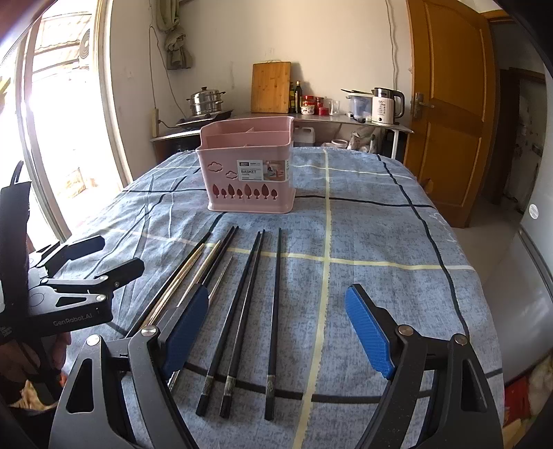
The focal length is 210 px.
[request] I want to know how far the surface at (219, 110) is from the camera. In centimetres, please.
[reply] The camera is separated from the surface at (219, 110) by 139 cm.
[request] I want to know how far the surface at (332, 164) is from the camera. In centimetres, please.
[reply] The camera is separated from the surface at (332, 164) by 51 cm.
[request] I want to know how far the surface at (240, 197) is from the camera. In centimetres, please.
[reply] The camera is separated from the surface at (240, 197) by 34 cm.
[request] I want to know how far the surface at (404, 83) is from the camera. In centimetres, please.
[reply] The camera is separated from the surface at (404, 83) by 113 cm.
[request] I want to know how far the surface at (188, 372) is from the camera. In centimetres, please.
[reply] The camera is separated from the surface at (188, 372) by 15 cm.
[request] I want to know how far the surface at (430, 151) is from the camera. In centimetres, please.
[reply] The camera is separated from the surface at (430, 151) by 110 cm.
